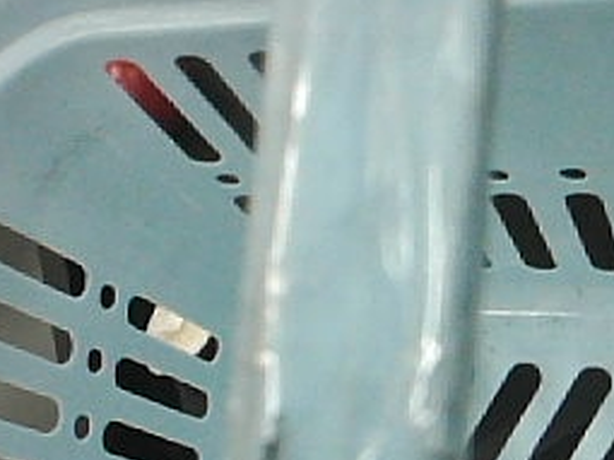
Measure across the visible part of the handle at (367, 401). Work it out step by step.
True span ≈ 1.5 cm
Edge pixels: (235, 386), (463, 412)
Apparent span = √((463 − 235)² + (412 − 386)²) = 229 px
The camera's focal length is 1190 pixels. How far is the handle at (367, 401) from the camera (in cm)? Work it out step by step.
Distance = focal length × true span / apparent span = 1190 × 1.5 / 229 = 7.8 cm
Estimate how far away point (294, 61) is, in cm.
8.1
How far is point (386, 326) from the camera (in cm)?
7.7
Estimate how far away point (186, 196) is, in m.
0.295
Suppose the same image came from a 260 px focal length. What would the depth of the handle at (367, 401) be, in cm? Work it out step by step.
Distance = focal length × true span / apparent span = 260 × 1.5 / 229 = 1.7 cm
